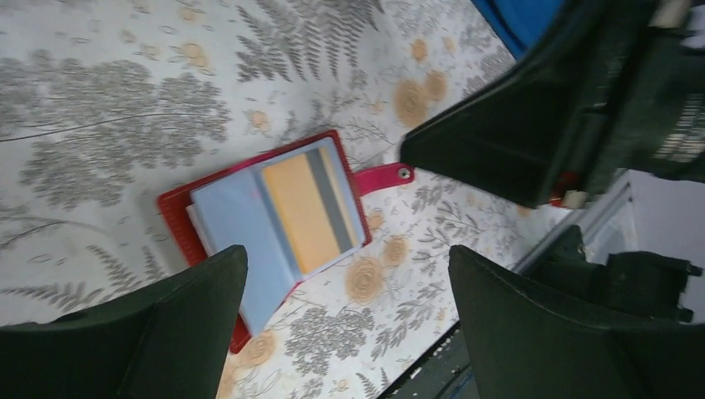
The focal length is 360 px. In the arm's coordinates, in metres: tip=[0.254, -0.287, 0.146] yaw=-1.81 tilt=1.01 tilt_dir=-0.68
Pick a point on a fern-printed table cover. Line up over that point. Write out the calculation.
Fern-printed table cover: at (157, 87)
Going straight down, the gripper lands at: (253, 230)
Error right in the picture ≈ -0.058 m
Error up in the picture ≈ 0.092 m
Picture right, in the arm's axes = (cos(yaw), sin(yaw)) = (cos(-1.81), sin(-1.81)) = (-0.237, -0.972)
Picture up, in the arm's axes = (-sin(yaw), cos(yaw)) = (0.972, -0.237)
Move = error right · picture right + error up · picture up = -0.058 · (-0.237, -0.972) + 0.092 · (0.972, -0.237) = (0.103, 0.035) m
Target = tip + move = (0.254, -0.287) + (0.103, 0.035) = (0.357, -0.252) m
Distance to move = √(0.103² + 0.035²) = 0.109 m
Lined up before moving (within 0.02 m)? 0.109 ≥ 0.02, so no
